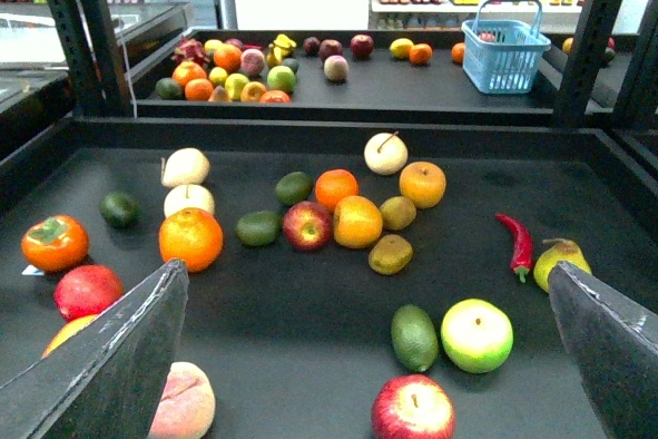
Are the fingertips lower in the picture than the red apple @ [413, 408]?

No.

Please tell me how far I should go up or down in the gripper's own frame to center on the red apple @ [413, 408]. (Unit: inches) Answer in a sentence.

The up/down offset of the red apple @ [413, 408] from the tool axis, in the gripper's frame, is 13.2in down.

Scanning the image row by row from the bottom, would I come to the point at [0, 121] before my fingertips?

No.

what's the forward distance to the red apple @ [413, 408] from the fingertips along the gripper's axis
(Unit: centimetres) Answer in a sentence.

In the pointing direction, the distance still to close between the jaws and the red apple @ [413, 408] is 18.0cm.

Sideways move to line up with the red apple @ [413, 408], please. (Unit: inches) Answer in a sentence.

The lateral shift required before the jaws line up with the red apple @ [413, 408] is 2.9in to the right.

